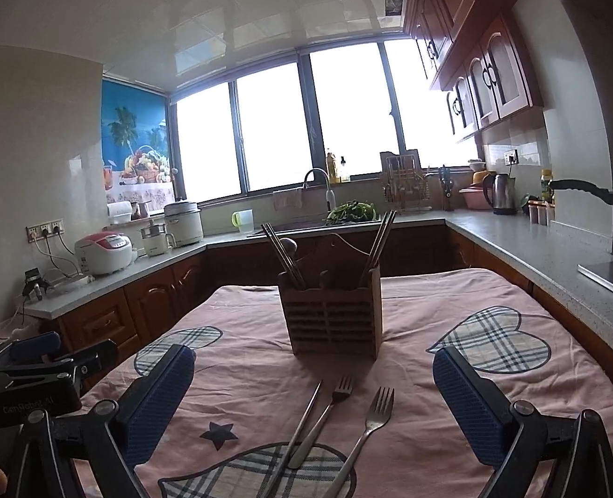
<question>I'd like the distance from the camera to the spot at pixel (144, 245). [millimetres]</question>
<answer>1589 millimetres</answer>
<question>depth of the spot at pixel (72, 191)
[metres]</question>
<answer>1.274 metres</answer>
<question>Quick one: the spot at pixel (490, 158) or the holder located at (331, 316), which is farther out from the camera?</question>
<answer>The spot at pixel (490, 158)</answer>
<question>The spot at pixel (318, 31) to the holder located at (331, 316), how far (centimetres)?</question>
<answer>224.7 centimetres</answer>
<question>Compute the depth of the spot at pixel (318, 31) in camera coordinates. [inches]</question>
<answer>69.4 inches</answer>
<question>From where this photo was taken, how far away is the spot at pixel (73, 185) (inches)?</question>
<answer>50.3 inches</answer>
